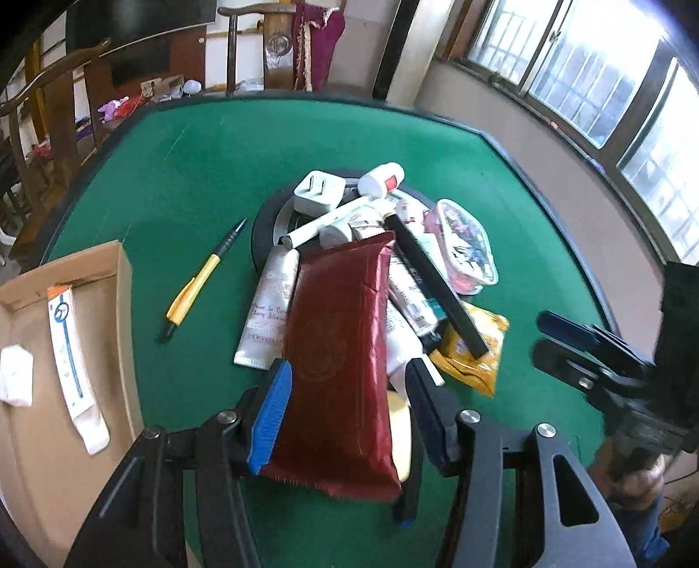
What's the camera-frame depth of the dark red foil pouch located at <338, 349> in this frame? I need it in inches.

Approx. 5.7 in

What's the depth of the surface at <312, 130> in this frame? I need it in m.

Approx. 0.364 m

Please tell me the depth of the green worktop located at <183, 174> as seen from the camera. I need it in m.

Approx. 0.263 m

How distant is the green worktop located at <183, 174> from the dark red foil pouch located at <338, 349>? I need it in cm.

Approx. 29.2 cm

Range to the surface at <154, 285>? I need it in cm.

Approx. 18.6 cm

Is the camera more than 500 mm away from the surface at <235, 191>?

No

